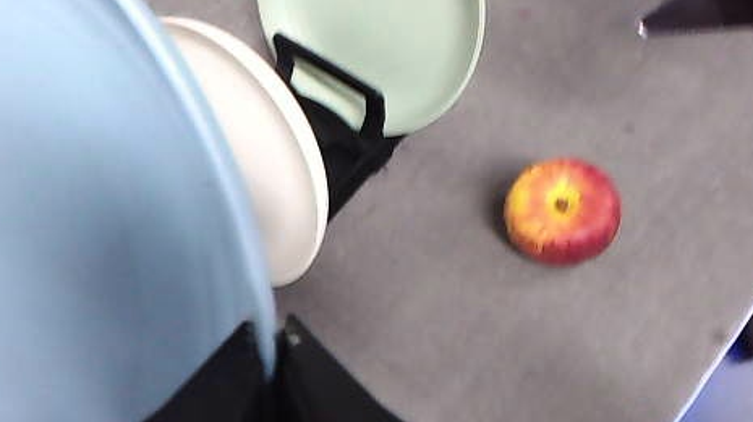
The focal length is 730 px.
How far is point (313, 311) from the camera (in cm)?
54.8
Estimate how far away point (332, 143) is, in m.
0.57
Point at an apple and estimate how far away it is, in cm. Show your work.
Location: (562, 202)
Endpoints: (561, 159), (561, 264)
Size in the image = 264 - 159 = 105 px
True size ~ 7.0 cm
Distance from the camera = focal length * true size / size in the image = 730 * 7.0 / 105 = 48.7 cm
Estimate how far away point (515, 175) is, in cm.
56.3
